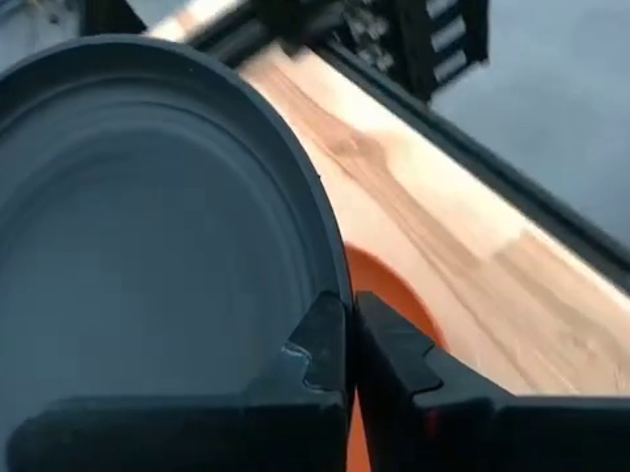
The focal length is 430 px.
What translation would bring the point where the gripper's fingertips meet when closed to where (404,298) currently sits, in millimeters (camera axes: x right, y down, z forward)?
(39, 14, 122)

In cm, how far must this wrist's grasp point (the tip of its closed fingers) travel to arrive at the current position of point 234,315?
4.3

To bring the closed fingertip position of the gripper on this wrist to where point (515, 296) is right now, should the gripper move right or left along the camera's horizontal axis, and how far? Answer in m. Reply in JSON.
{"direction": "right", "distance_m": 0.093}

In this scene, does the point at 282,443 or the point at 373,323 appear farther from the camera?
the point at 373,323

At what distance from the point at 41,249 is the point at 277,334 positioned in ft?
0.30

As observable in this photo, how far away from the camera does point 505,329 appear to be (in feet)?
0.69

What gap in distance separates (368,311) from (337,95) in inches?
11.56

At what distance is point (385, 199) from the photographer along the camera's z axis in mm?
280

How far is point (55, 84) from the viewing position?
146 mm

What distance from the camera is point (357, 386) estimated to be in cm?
9.0

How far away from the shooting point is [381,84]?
0.34 meters

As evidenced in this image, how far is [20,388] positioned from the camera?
0.14 m

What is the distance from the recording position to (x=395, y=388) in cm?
7.0

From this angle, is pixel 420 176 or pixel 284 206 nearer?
pixel 284 206

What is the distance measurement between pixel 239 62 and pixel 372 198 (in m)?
0.23

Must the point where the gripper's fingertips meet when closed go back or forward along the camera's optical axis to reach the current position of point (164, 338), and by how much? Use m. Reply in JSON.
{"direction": "forward", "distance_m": 0.026}

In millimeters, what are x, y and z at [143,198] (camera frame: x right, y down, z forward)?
(-57, -13, 142)

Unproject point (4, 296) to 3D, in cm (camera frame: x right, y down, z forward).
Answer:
(-11.2, 2.2, 15.1)

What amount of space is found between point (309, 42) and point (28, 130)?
0.31 meters

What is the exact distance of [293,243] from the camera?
12.5cm

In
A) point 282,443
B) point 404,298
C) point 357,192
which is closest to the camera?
point 282,443

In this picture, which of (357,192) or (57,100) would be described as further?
(357,192)

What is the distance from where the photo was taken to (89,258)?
0.478ft

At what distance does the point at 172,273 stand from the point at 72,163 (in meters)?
0.05

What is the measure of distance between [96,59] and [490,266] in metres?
0.20

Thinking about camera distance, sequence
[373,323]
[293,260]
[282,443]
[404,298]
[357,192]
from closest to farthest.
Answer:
[282,443] < [373,323] < [293,260] < [404,298] < [357,192]

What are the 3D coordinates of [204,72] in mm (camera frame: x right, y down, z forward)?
(-34, -50, 129)
